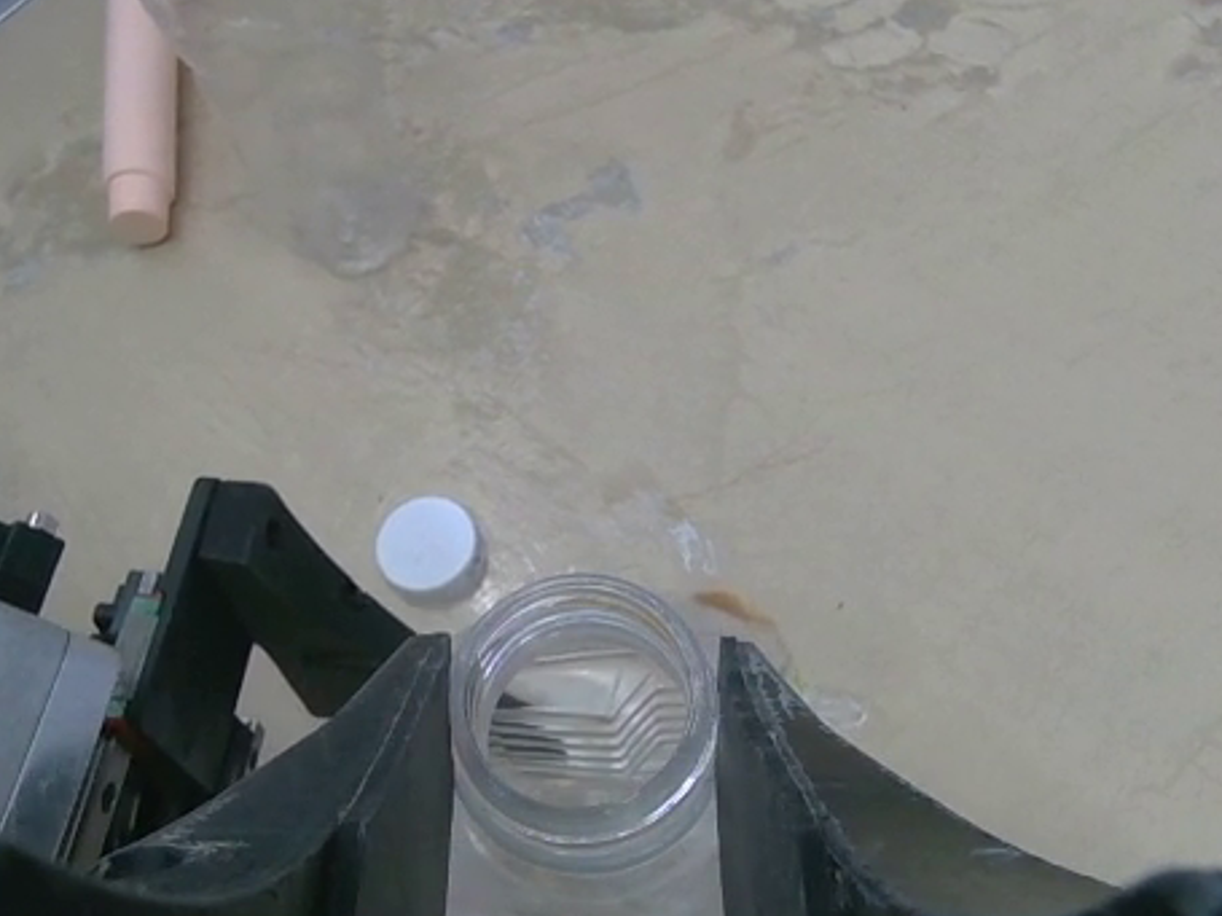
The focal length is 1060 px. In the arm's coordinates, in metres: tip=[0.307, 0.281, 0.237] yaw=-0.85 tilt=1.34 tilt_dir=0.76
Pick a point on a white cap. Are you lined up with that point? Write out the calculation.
White cap: at (431, 546)
Spot straight below the gripper: (691, 884)
Offset right in the picture ≈ -0.091 m
Offset up in the picture ≈ 0.122 m
Picture right, in the arm's axes = (cos(yaw), sin(yaw)) = (cos(-0.85), sin(-0.85)) = (0.660, -0.751)
Picture up, in the arm's axes = (-sin(yaw), cos(yaw)) = (0.751, 0.660)
Move = offset right * picture right + offset up * picture up = -0.091 * (0.660, -0.751) + 0.122 * (0.751, 0.660) = (0.032, 0.149) m
Target = tip + move = (0.307, 0.281) + (0.032, 0.149) = (0.339, 0.430) m
Length of the move = sqrt(0.032^2 + 0.149^2) = 0.152 m
Lined up (within 0.02 m)? 0.152 >= 0.02, so no
